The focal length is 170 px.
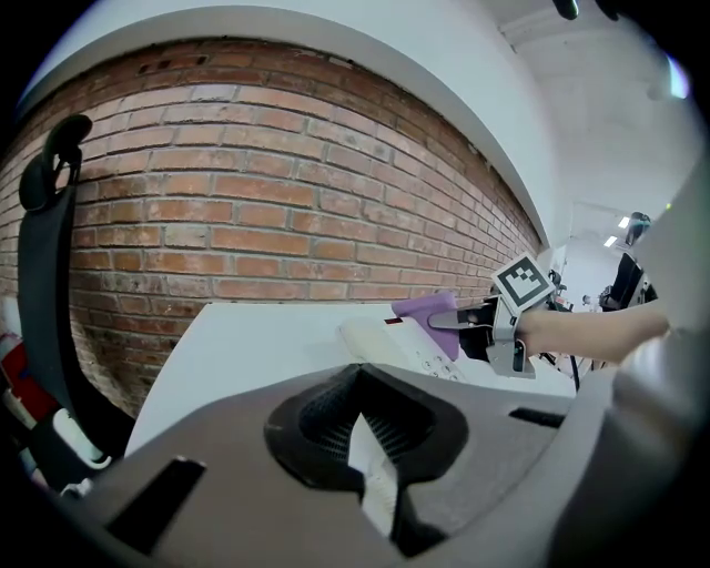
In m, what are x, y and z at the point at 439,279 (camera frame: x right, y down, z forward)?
(0.348, -0.017, 0.663)

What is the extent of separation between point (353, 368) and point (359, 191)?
43.3 cm

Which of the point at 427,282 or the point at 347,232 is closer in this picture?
the point at 347,232

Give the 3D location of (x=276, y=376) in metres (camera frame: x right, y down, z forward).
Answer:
(-0.114, 0.133, 0.206)

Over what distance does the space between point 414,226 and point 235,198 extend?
51.0 cm

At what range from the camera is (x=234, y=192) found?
294mm

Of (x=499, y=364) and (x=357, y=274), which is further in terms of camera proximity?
(x=357, y=274)

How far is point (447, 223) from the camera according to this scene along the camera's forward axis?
58.8cm

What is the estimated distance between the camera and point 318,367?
0.24 m

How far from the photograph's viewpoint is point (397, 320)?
0.951 ft

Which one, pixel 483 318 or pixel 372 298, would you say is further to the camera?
pixel 372 298

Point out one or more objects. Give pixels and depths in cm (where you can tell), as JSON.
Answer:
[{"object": "cloth", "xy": [427, 315], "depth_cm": 28.3}, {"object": "phone", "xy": [405, 346]}, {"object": "desk", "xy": [256, 340], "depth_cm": 26.7}]

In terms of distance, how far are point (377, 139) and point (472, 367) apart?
61.5 centimetres

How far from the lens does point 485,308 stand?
0.660 feet

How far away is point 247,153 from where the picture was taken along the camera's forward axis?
276 mm

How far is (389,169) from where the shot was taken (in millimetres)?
425

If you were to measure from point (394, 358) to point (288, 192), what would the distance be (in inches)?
15.51

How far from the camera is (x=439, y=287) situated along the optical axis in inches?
26.88
